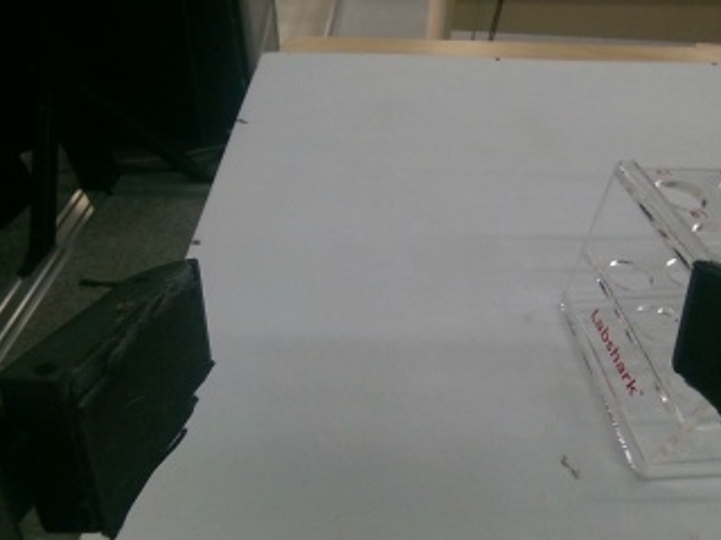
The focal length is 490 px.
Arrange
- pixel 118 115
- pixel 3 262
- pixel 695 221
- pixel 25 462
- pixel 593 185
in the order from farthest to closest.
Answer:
pixel 118 115 → pixel 3 262 → pixel 593 185 → pixel 695 221 → pixel 25 462

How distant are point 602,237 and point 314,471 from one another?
0.535 ft

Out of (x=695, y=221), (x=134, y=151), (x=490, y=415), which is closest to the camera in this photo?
(x=695, y=221)

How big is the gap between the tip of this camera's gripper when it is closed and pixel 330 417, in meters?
0.088

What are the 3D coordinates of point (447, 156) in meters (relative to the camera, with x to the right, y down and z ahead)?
(0.055, -0.071, 0.303)

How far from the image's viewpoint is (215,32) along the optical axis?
4.230 feet

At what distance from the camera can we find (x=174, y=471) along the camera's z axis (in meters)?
0.163

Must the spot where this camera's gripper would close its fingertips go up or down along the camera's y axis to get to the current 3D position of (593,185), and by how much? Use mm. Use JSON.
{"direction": "up", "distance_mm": 52}

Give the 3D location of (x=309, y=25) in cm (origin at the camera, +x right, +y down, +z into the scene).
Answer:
(-25.6, -125.1, 251.5)

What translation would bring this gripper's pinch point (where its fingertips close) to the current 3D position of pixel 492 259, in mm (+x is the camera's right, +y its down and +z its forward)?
(48, -7, 126)

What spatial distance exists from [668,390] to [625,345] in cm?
2.9

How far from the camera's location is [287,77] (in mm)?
383

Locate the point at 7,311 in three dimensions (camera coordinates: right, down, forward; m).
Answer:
(-0.762, 0.091, 1.099)

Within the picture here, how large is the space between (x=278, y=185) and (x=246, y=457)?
0.159 metres

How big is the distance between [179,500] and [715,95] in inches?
17.99

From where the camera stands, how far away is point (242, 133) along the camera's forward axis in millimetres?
320

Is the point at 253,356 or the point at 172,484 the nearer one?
the point at 172,484

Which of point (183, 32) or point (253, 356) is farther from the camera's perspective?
point (183, 32)

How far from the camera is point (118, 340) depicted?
0.066m

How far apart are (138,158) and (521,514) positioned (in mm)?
1526

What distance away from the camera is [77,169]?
1377 millimetres

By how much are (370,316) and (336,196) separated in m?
0.087

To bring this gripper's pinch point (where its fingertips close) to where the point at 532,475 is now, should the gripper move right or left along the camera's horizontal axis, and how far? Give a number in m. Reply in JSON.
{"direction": "right", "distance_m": 0.041}

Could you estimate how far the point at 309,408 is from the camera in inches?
7.05

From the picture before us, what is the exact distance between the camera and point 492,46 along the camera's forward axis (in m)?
0.498

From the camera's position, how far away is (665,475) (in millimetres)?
159

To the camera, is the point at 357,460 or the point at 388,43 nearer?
the point at 357,460
